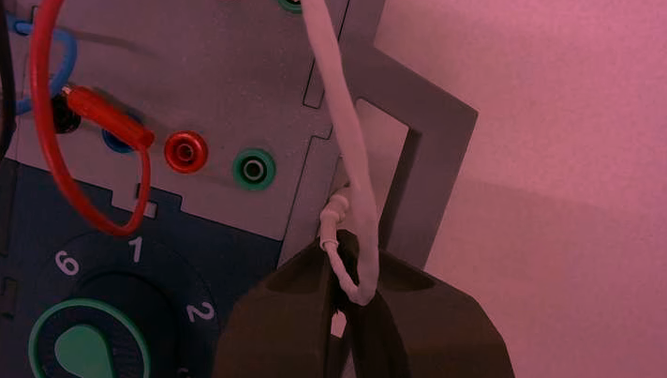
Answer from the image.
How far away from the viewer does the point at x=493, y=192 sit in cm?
18.5 cm
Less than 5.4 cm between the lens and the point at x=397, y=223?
no
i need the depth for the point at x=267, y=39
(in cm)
11.4 cm
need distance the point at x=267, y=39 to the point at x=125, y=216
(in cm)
7.6 cm
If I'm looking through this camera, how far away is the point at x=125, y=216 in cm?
13.1 cm
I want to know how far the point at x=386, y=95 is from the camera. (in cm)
11.6 cm
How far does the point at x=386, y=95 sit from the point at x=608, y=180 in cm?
12.6 cm
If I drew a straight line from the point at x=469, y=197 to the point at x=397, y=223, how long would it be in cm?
7.3 cm
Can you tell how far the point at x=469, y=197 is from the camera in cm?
18.5 cm
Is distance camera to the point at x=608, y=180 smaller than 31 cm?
yes
